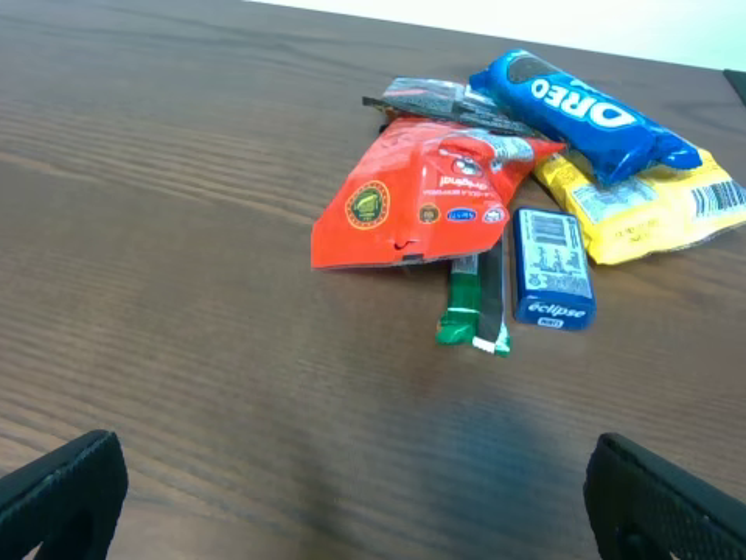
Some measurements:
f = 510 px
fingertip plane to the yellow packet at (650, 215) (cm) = 21.4
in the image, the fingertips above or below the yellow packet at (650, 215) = below
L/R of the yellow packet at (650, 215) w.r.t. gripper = right
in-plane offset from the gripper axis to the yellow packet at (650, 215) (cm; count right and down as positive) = [17.7, 2.4]
